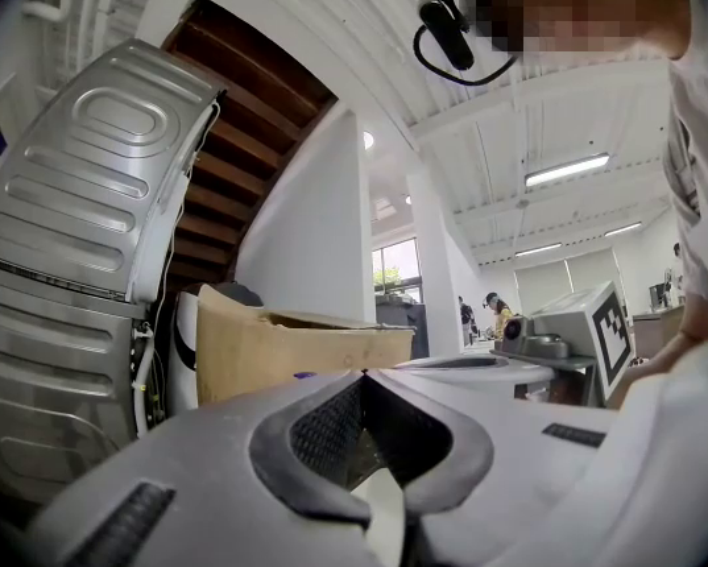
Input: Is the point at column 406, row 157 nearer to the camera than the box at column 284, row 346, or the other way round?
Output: the box at column 284, row 346
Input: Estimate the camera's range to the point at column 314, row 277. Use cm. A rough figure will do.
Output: approximately 119 cm
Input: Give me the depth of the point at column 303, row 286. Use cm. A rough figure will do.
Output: approximately 125 cm
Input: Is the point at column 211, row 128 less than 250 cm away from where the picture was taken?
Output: yes
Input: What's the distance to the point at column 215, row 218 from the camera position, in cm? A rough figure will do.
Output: approximately 165 cm
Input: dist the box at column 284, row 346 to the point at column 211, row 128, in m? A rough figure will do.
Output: approximately 1.65 m
